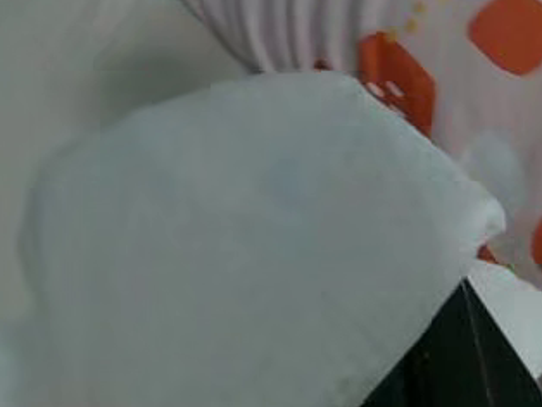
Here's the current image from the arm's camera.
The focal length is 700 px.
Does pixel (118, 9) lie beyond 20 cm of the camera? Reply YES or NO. YES
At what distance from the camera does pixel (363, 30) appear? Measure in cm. 24.6 cm
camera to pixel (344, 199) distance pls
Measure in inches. 3.0 in
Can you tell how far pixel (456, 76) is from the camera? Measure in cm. 22.0 cm
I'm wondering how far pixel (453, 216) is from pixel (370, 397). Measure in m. 0.020 m
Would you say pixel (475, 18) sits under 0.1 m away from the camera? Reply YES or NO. NO
